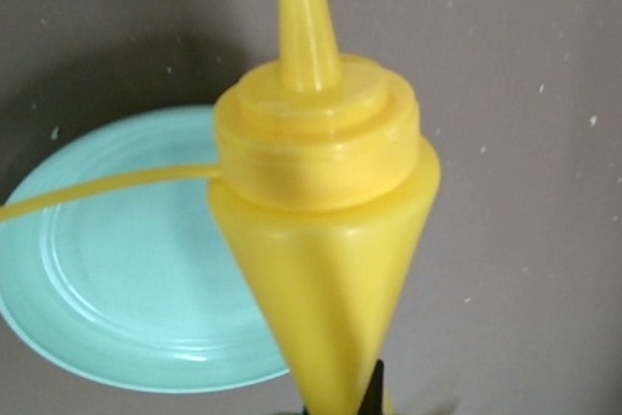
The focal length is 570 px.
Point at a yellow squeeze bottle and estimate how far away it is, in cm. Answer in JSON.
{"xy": [322, 192], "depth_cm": 9.5}
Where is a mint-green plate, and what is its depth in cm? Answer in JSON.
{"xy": [119, 286], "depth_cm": 30.5}
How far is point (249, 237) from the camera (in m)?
0.098
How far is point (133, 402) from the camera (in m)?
0.380
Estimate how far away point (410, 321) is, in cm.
41.2
